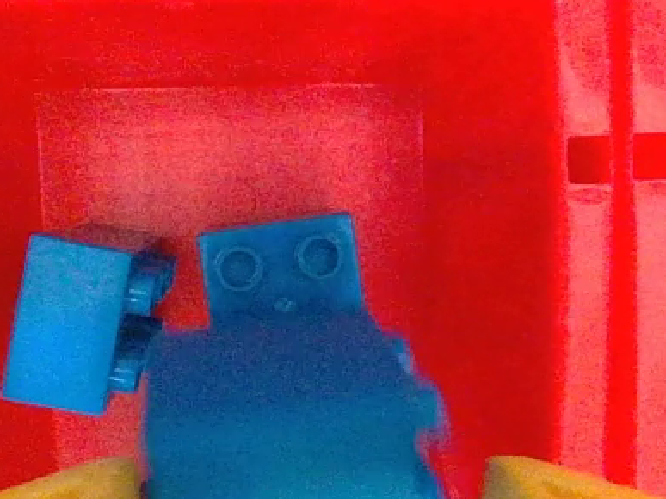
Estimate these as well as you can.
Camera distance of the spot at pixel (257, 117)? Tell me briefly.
Approximately 17.0 centimetres.
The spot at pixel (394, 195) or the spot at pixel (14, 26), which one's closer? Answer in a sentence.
The spot at pixel (14, 26) is closer.
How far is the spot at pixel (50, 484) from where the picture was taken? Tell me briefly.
About 8.1 centimetres.
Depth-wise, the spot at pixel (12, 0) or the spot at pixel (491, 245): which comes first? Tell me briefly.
The spot at pixel (12, 0), I think.
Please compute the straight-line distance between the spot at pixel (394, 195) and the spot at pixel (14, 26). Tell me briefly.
9.9 centimetres
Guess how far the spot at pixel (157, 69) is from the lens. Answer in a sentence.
That's 14.4 centimetres.
